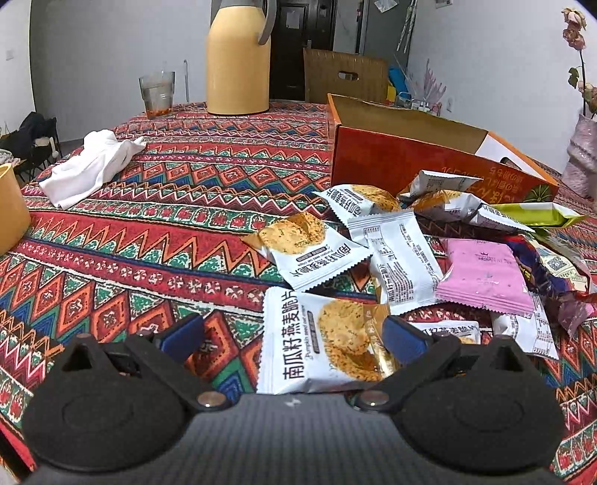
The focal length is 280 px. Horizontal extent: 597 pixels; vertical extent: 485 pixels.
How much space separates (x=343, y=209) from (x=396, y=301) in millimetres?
86

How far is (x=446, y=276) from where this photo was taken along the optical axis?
16.8 centimetres

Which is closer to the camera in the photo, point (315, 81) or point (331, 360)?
point (331, 360)

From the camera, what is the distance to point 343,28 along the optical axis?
3391 mm

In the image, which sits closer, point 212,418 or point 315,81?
point 212,418

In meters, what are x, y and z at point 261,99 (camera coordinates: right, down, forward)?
(-0.069, -0.322, 0.533)

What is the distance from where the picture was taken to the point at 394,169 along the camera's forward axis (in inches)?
10.41

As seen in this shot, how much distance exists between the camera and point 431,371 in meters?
0.069

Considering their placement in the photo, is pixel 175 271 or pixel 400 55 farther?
pixel 400 55

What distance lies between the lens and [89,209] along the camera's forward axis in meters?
0.237

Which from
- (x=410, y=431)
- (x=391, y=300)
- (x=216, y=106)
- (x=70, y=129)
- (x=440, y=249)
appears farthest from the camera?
(x=70, y=129)

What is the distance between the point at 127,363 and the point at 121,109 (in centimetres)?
335.1

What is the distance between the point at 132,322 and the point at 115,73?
327.7 centimetres

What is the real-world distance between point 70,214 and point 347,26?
4847 mm

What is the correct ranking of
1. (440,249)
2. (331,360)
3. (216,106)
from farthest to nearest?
(216,106), (440,249), (331,360)

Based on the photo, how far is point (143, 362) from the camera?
2.84 inches

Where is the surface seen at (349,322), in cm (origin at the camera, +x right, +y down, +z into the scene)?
(2.8, 3.7, 13.6)

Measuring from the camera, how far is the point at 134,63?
2043 millimetres

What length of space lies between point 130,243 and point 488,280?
27.1cm

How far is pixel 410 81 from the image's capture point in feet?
7.424

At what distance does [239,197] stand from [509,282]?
24.2cm

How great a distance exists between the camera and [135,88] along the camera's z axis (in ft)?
7.324

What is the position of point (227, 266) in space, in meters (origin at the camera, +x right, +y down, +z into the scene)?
(-0.047, 0.012, 0.192)
